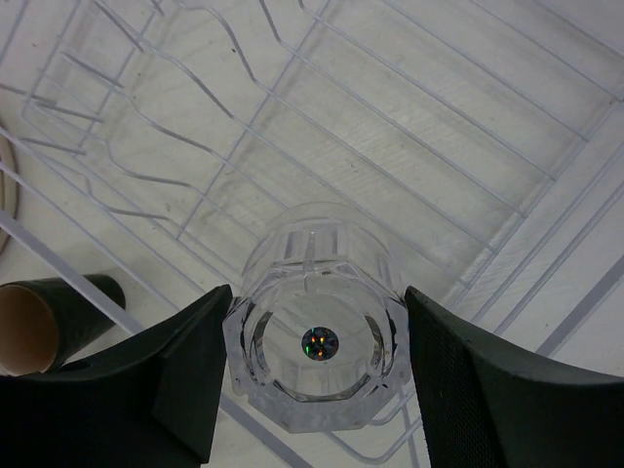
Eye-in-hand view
<question>Now find how far pixel [226, 273] is from pixel [102, 228].
1: 0.08 metres
2: 0.12 metres
3: 0.18 metres
4: 0.05 metres</question>
<answer>2</answer>
<question>Work out how far pixel [516, 323] is from the camera's viewpoint.
1: 0.27 metres
2: 0.46 metres
3: 0.79 metres
4: 0.16 metres</question>
<answer>1</answer>
<question>How far away does pixel [102, 228] sit from the point where this was shot?
1: 0.76 metres
2: 0.33 metres
3: 0.50 metres</question>
<answer>2</answer>
<question>From this vantage point, how far off is pixel [432, 137]?
1: 0.27 metres
2: 0.43 metres</question>
<answer>1</answer>
<question>What distance is there between pixel [78, 17] and pixel [432, 137]?
1: 0.59 metres
2: 0.30 metres</question>
<answer>2</answer>
<question>What is the depth value of pixel [50, 77]?
1: 0.60 metres
2: 0.32 metres</question>
<answer>2</answer>
<question>I want to know how far pixel [226, 273] is from the camera.
1: 0.31 metres
2: 0.14 metres</question>
<answer>1</answer>
